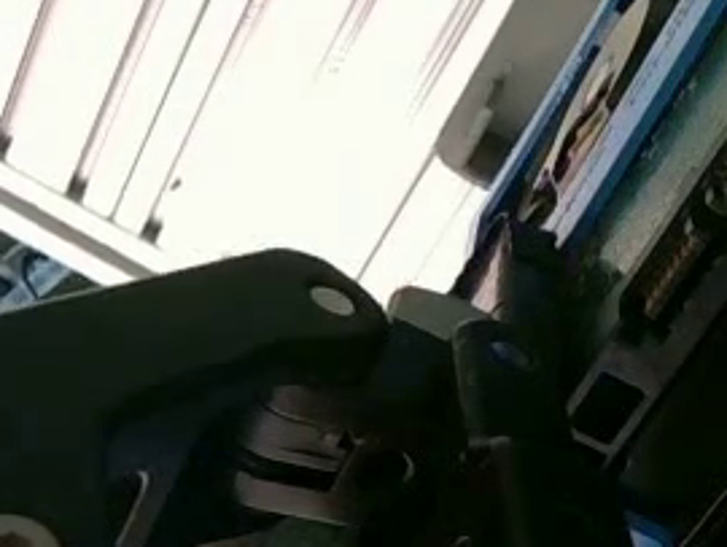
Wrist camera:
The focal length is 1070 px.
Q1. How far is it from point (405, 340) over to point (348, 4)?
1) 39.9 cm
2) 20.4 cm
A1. 1) 39.9 cm

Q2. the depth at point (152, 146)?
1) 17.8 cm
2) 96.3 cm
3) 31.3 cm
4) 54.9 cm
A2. 4) 54.9 cm

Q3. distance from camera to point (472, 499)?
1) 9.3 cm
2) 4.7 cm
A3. 1) 9.3 cm

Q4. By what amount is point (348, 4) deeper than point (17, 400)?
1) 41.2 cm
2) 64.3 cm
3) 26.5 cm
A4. 1) 41.2 cm

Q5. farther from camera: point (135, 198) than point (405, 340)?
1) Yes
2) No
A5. 1) Yes

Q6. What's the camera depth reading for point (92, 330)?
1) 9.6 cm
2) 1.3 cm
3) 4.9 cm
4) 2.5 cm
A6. 1) 9.6 cm

